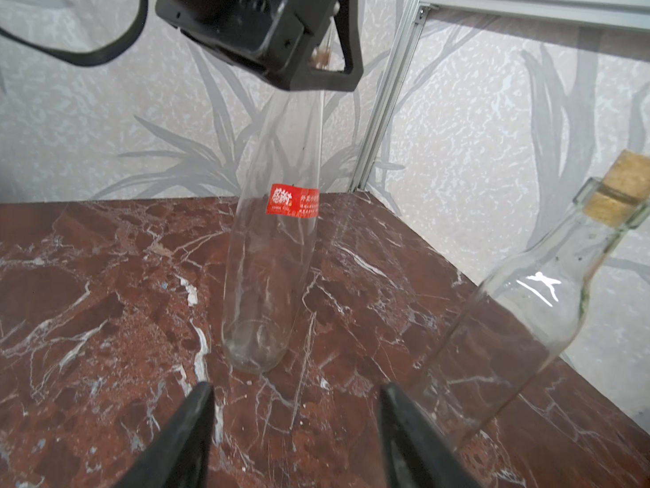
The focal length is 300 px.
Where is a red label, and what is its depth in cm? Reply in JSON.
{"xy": [291, 200], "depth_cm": 20.8}
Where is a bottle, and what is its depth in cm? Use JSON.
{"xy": [519, 322], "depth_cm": 18.9}
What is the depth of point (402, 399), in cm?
8.3
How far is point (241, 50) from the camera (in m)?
0.120
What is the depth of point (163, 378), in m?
0.284
